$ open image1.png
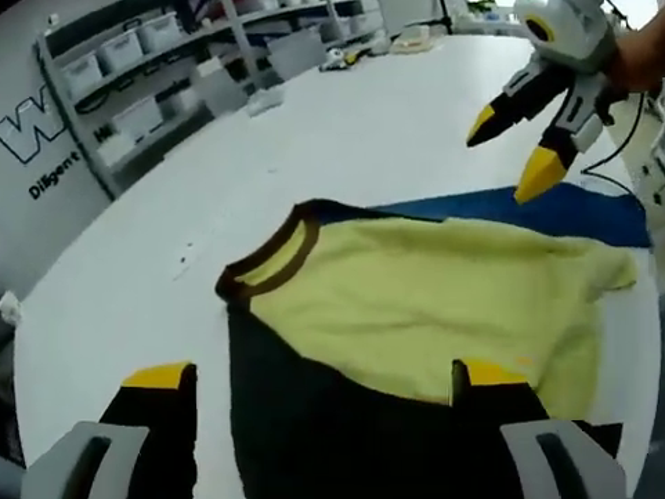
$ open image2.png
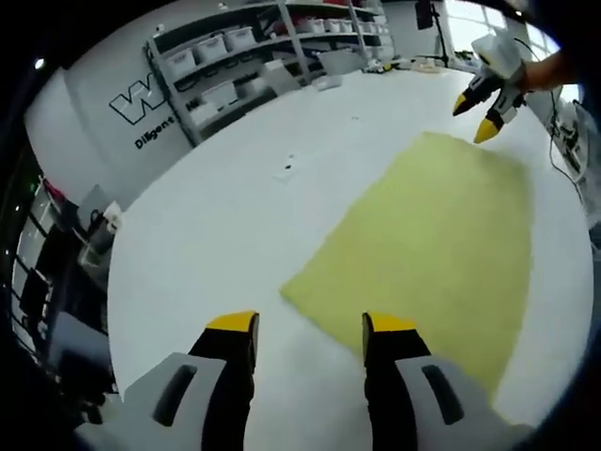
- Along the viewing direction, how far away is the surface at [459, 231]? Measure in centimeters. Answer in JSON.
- {"result_cm": 16.3}
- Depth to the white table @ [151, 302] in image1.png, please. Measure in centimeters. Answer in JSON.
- {"result_cm": 34.7}
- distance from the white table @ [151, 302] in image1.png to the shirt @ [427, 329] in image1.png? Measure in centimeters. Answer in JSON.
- {"result_cm": 34.9}
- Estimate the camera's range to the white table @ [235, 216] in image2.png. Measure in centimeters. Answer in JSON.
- {"result_cm": 28.8}
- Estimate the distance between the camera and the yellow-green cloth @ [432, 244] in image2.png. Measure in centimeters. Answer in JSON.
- {"result_cm": 16.6}
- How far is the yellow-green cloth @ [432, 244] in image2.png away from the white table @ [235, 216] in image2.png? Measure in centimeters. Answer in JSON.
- {"result_cm": 26.1}
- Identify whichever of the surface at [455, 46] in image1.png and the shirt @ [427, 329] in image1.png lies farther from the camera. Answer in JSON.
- {"result": "surface at [455, 46] in image1.png"}
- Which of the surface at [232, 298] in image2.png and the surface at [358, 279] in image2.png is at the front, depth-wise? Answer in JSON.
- {"result": "surface at [358, 279] in image2.png"}
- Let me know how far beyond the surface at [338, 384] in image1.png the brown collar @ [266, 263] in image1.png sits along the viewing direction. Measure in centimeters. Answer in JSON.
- {"result_cm": 13.4}
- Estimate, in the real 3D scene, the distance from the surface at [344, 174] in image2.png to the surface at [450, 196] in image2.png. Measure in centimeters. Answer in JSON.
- {"result_cm": 15.3}
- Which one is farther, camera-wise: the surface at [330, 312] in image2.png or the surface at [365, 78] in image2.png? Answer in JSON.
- {"result": "surface at [365, 78] in image2.png"}
